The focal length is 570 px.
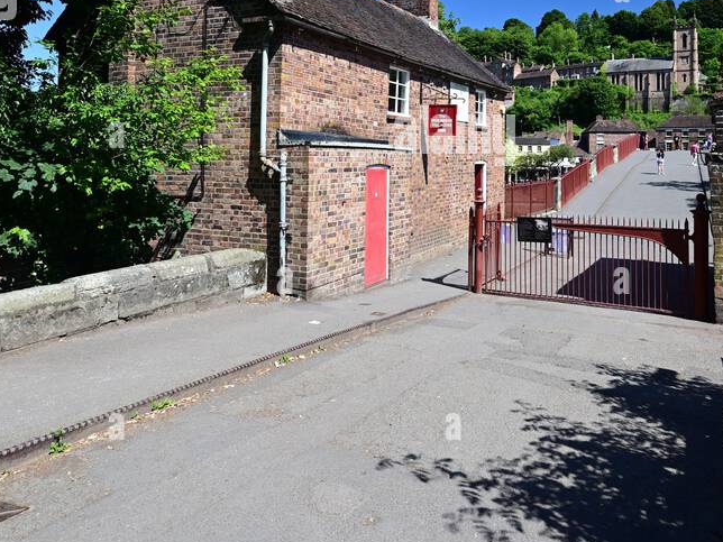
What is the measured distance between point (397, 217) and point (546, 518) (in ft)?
32.0

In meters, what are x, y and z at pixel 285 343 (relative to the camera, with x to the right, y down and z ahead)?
(-0.97, 0.93, 8.45)

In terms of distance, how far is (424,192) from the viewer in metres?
15.1

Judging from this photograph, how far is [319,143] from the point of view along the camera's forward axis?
1103cm

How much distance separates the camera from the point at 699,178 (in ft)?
95.4

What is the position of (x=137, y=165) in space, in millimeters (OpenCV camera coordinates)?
(-3412, -1744, 9482)

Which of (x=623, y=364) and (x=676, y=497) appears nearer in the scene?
(x=676, y=497)

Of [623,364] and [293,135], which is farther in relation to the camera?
[293,135]

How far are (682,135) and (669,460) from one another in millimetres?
64003

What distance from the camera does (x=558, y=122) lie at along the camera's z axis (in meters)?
63.8

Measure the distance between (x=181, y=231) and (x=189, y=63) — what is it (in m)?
3.45

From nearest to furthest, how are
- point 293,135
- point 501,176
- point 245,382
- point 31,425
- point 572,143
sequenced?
point 31,425
point 245,382
point 293,135
point 501,176
point 572,143

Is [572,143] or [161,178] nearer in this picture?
[161,178]

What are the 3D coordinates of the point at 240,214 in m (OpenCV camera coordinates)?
(-2.26, -1.20, 11.65)

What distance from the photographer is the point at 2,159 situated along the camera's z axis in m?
8.97

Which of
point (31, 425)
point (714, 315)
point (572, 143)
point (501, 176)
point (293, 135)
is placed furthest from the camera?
point (572, 143)

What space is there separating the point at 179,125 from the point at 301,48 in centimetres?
299

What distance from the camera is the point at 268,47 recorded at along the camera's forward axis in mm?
10881

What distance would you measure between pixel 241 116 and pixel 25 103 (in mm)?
3520

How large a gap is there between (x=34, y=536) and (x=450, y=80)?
15.3 meters

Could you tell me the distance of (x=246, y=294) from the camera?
11087 mm

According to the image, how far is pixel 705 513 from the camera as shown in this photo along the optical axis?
3983mm

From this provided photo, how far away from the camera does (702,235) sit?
29.0 feet
